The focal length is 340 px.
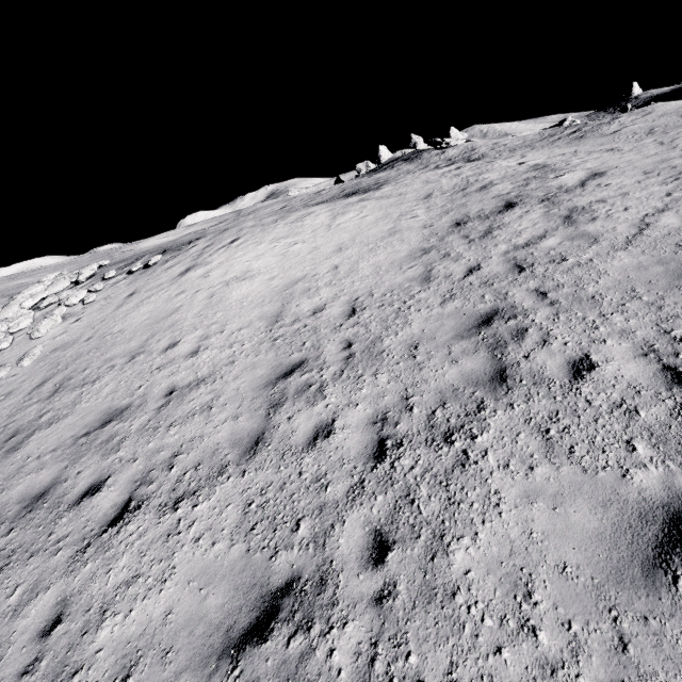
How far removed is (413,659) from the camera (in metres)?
3.02

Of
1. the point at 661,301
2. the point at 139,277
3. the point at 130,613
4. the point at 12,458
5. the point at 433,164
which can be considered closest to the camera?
the point at 130,613

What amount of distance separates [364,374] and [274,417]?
1827 millimetres

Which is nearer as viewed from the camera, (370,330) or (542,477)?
(542,477)

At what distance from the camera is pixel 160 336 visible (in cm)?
989

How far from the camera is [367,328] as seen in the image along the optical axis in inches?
302

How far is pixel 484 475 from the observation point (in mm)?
4191

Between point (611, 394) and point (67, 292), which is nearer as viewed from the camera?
point (611, 394)

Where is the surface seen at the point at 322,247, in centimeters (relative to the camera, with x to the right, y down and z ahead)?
(-68, -340, 1243)

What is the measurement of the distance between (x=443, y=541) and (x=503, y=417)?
1947 mm

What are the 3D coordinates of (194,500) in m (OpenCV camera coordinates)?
(-2.19, 2.38, 5.10)

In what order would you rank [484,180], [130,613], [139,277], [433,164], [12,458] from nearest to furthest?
[130,613], [12,458], [139,277], [484,180], [433,164]

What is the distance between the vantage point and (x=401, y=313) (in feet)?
25.6

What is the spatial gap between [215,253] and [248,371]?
327 inches

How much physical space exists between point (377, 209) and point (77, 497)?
13744 mm

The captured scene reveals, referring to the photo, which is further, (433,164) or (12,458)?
(433,164)

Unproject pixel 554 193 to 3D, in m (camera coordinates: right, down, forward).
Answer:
(7.73, -5.34, 12.34)

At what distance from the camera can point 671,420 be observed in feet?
13.5

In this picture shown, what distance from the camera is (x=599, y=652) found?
8.98 feet

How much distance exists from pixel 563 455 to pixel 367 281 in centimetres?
660

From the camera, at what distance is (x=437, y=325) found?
279 inches

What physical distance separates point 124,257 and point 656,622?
29765mm

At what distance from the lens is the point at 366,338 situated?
7.38 m
